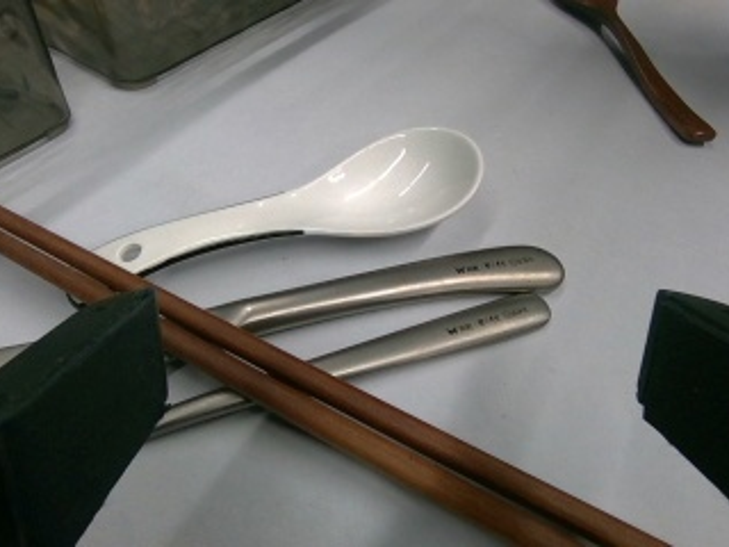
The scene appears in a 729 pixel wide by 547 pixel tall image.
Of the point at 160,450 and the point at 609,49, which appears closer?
the point at 160,450

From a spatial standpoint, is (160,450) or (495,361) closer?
(160,450)

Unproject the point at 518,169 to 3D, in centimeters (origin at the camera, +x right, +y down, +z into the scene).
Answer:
(6.3, -4.3, 20.4)

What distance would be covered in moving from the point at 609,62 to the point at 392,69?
0.428 feet

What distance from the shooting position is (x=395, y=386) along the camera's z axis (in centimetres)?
13.7

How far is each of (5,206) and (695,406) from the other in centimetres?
18.8

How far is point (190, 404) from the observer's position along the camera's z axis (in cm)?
12.2

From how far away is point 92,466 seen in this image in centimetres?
6.5

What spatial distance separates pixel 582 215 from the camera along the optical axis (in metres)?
0.193

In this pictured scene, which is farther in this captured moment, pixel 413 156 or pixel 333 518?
pixel 413 156

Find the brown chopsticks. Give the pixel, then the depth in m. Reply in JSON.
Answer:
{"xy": [251, 370], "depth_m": 0.120}

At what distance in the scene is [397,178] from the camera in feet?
0.562

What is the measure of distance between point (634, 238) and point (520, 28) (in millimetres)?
163

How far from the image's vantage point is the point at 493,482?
11.3 centimetres

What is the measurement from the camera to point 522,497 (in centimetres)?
11.3

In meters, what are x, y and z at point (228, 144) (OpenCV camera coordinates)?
(-0.052, -0.049, 0.188)

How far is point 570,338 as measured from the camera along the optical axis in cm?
15.6

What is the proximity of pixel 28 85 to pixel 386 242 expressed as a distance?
0.129 meters
